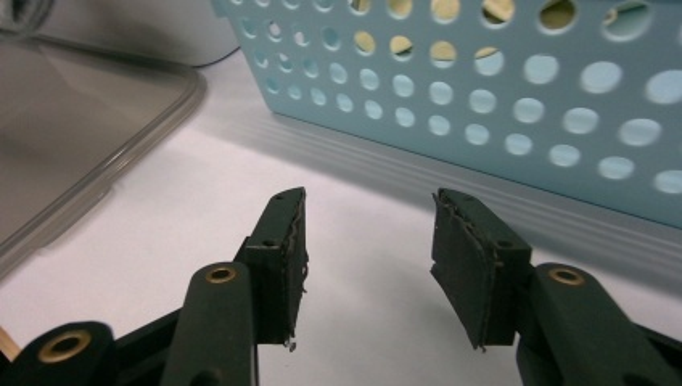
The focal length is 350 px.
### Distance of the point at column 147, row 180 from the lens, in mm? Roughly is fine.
181 mm.

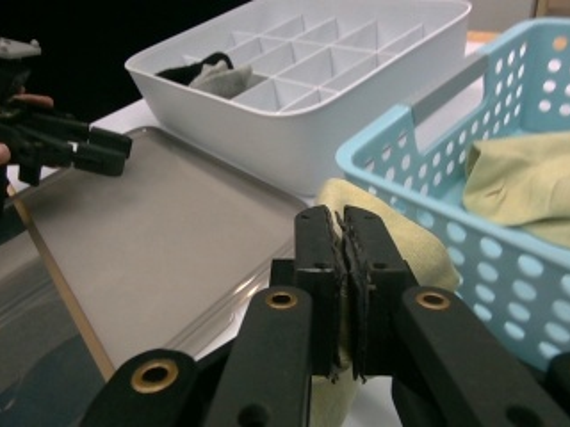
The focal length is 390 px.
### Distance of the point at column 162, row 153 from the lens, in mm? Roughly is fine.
424 mm.

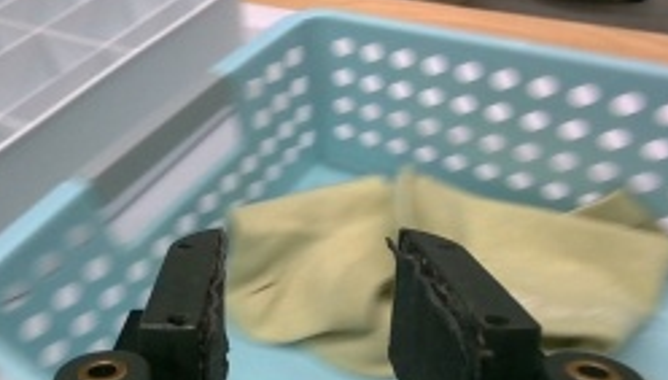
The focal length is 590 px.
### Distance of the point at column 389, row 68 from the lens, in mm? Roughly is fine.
276 mm.

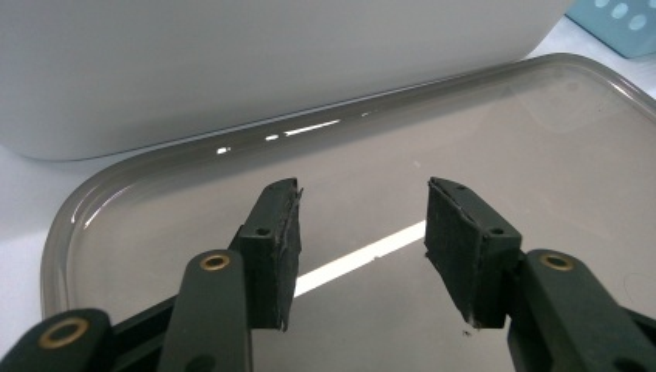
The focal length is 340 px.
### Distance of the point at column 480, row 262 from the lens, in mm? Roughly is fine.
62 mm.

